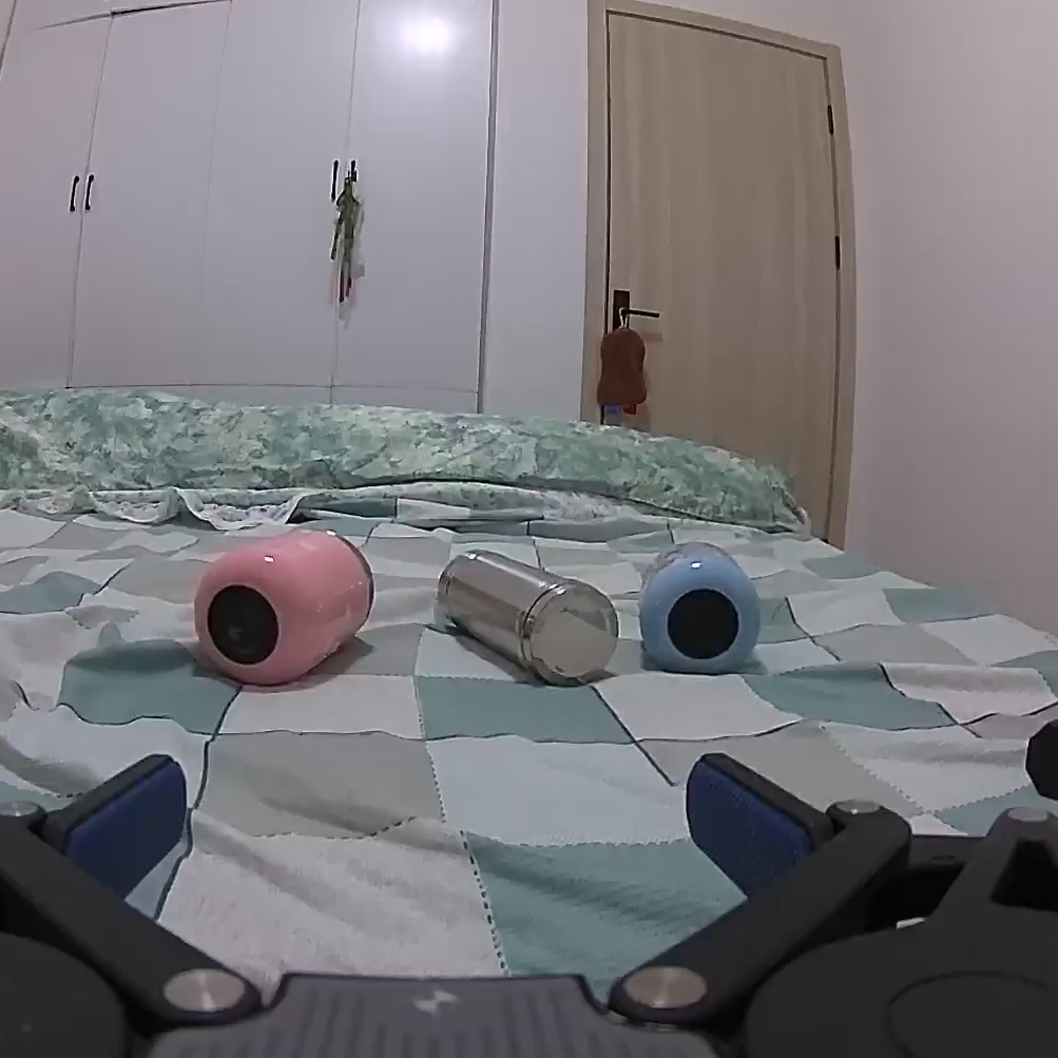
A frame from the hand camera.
Should a person facing the camera turn right to look at the pink cup at pixel (283, 608)?
A) no
B) yes
B

If a line-scan sensor read this frame column by column starting from the left edge, which would it capture first, the blue cup at pixel (697, 608) or the steel cup at pixel (529, 618)?
A) the steel cup
B) the blue cup
A

